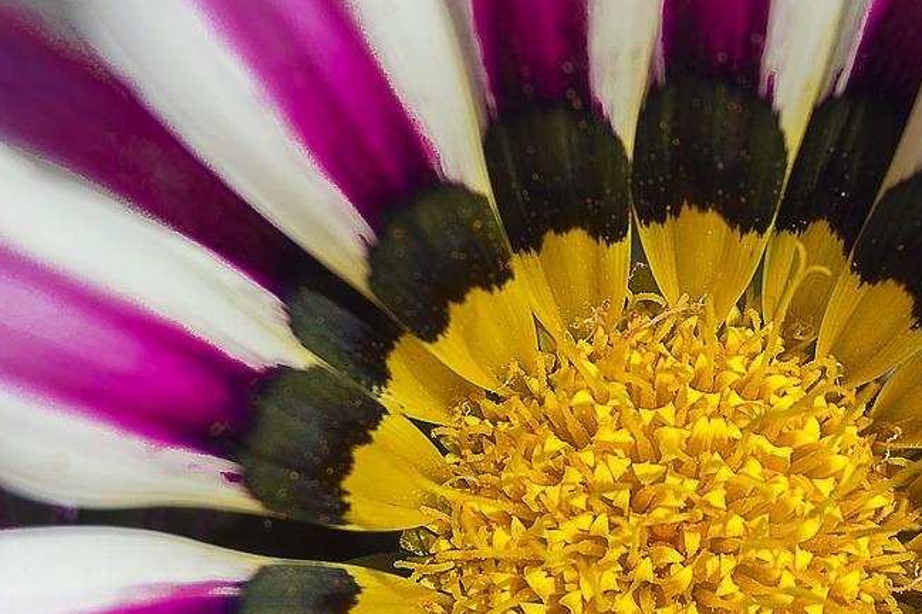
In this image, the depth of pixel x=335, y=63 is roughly nine centimetres.
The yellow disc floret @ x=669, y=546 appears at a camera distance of ten centimetres.
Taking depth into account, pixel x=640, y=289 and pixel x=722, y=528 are one centimetre apart.
